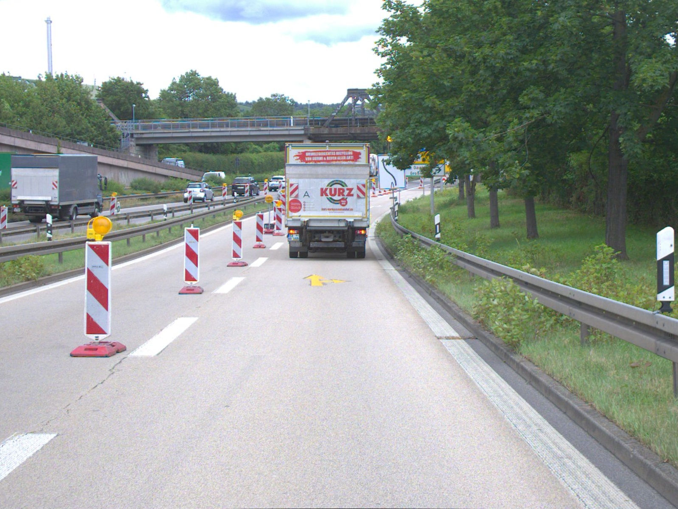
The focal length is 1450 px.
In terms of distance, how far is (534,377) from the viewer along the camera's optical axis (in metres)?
14.0

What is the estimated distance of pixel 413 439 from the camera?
34.2ft

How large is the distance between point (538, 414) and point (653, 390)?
3.38ft

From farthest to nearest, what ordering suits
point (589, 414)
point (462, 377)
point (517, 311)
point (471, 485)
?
point (517, 311)
point (462, 377)
point (589, 414)
point (471, 485)

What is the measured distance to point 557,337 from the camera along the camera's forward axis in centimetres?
1576

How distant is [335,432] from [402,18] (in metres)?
34.2

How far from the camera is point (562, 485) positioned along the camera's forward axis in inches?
339

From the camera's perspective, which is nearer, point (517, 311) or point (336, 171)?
point (517, 311)

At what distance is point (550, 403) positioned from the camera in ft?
40.9

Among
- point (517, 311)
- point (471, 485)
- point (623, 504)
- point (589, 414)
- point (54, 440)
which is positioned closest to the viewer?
point (623, 504)

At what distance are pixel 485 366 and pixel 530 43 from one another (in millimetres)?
15599

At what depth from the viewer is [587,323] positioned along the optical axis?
47.2 feet

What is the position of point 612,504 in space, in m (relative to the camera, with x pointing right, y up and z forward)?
(1.52, -1.37, 8.05)

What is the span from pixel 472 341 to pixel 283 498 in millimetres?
10341

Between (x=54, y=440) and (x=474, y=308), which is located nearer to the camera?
(x=54, y=440)

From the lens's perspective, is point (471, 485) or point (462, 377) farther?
point (462, 377)

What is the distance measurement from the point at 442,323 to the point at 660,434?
11908 mm

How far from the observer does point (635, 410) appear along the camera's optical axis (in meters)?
10.4

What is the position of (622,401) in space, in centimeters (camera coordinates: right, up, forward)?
(217, -111, 1111)

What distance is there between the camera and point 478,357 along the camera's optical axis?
16.4 metres

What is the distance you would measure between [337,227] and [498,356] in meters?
26.9

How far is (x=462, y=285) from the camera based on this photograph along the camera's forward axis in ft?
87.4

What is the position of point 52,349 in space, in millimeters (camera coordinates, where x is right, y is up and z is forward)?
(-3379, -1106, 17115)
